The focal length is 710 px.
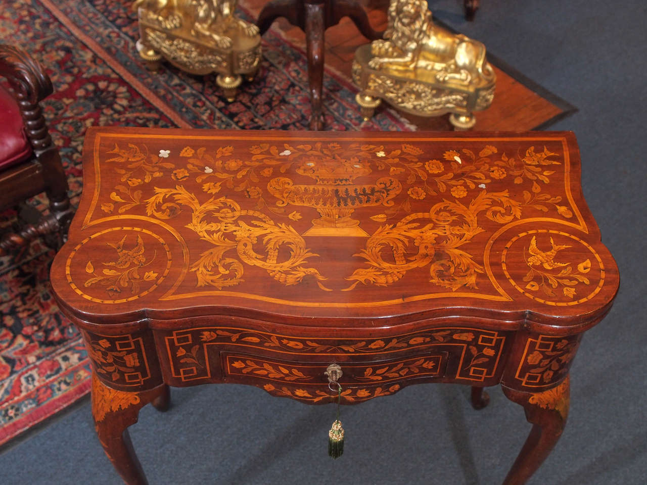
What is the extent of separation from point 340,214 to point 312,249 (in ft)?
0.36

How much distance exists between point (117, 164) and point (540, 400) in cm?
92

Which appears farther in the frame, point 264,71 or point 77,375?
point 264,71

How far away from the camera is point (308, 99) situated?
2.54 meters

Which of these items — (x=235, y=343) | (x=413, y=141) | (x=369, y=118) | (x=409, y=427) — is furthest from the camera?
(x=369, y=118)

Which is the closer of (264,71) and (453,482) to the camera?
(453,482)

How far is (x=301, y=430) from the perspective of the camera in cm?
173

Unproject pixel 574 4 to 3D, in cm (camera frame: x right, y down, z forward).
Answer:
(110, -105, 311)

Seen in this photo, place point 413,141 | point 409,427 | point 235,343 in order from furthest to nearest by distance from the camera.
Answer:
point 409,427 > point 413,141 > point 235,343

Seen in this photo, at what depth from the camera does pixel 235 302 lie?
1.17 metres

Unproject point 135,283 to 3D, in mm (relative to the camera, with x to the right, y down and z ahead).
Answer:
(-316, 69, 1189)

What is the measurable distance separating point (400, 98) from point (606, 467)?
4.35 ft

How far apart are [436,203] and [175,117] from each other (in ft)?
4.45

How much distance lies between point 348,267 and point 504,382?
36cm

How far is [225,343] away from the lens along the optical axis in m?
1.24

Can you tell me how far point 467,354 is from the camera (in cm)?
126

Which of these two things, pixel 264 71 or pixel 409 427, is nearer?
pixel 409 427

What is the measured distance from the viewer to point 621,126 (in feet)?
8.39

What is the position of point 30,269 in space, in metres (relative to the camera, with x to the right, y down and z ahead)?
(-0.83, 0.08, 2.00)

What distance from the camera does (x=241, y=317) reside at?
1.18 metres

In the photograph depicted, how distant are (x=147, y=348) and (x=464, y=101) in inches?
59.3

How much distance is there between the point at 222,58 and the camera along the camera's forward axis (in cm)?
245

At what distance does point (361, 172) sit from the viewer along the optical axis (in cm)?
142
